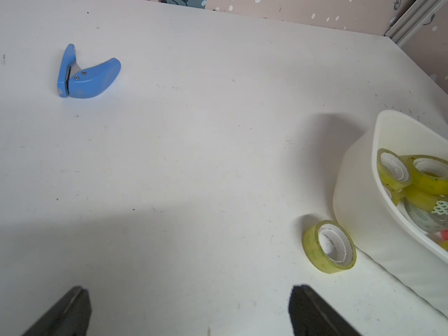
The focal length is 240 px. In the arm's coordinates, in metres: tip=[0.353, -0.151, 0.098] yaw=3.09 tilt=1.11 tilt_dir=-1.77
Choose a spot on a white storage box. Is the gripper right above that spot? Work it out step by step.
White storage box: at (443, 281)
Going straight down, the gripper lands at: (155, 315)
Error right in the picture ≈ 0.229 m
Error up in the picture ≈ 0.022 m
Picture right, in the arm's axes = (cos(yaw), sin(yaw)) = (cos(3.09), sin(3.09)) = (-0.999, 0.052)
Picture up, in the arm's axes = (-sin(yaw), cos(yaw)) = (-0.052, -0.999)
Move = error right * picture right + error up * picture up = 0.229 * (-0.999, 0.052) + 0.022 * (-0.052, -0.999) = (-0.230, -0.010) m
Goal = tip + move = (0.353, -0.151) + (-0.230, -0.010) = (0.123, -0.161) m
Distance to move = sqrt((-0.230)^2 + (-0.010)^2) = 0.230 m
Lined up (within 0.02 m)? 0.230 >= 0.02, so no
